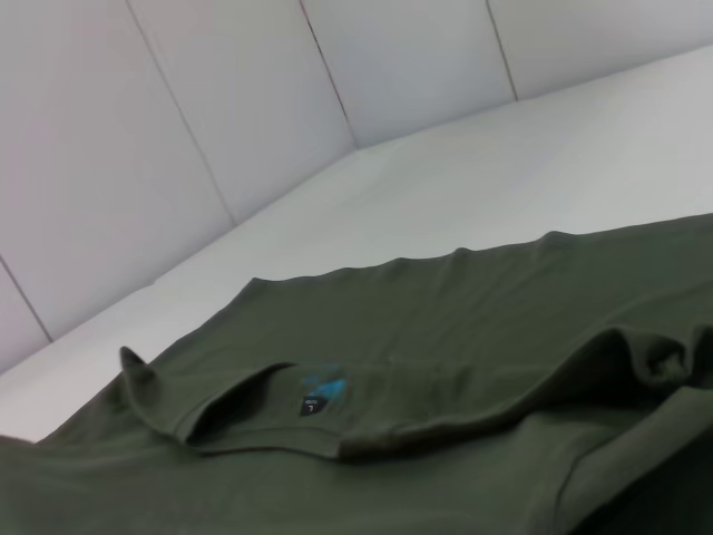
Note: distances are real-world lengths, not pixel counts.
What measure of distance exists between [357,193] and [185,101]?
352 mm

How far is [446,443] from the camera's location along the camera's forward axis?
349 mm

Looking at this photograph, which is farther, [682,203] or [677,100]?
[677,100]

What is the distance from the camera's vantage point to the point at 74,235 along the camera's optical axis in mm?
996

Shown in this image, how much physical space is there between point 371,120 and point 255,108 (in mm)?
256

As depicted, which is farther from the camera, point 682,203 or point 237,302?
point 237,302

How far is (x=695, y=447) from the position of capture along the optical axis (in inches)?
11.02

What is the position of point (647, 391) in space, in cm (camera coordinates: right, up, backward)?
(13.6, -5.8, -32.6)

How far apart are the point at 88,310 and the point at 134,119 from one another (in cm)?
31.3

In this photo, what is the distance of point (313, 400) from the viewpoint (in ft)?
1.464

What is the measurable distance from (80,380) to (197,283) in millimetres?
230

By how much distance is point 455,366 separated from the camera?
411 millimetres

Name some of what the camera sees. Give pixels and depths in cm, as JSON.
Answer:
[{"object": "worktop", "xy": [501, 167], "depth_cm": 83.6}, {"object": "panelled wall", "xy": [168, 134], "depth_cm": 112.8}]

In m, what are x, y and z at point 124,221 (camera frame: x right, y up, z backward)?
(-0.371, 0.077, -1.056)

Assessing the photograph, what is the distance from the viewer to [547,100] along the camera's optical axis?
1110 mm

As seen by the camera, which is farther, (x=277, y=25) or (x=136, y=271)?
(x=277, y=25)

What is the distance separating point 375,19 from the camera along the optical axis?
1.278 m

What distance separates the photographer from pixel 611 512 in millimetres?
271
